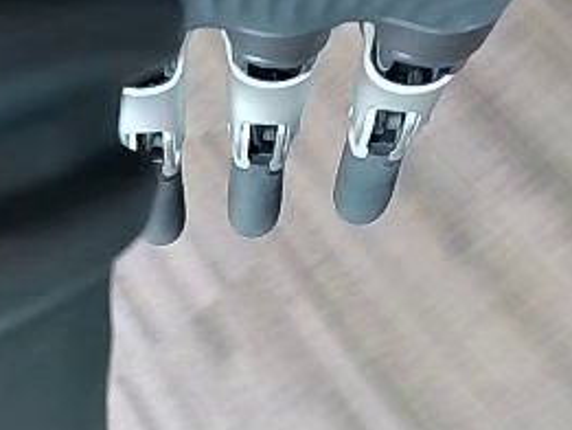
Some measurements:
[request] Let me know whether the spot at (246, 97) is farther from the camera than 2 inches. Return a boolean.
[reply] True
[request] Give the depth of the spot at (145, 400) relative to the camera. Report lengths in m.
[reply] 0.741
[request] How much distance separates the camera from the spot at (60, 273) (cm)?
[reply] 5.7
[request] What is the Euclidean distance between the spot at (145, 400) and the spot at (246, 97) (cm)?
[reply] 65.6
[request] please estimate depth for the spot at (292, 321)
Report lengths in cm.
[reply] 68.2
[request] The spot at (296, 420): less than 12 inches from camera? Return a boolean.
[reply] False
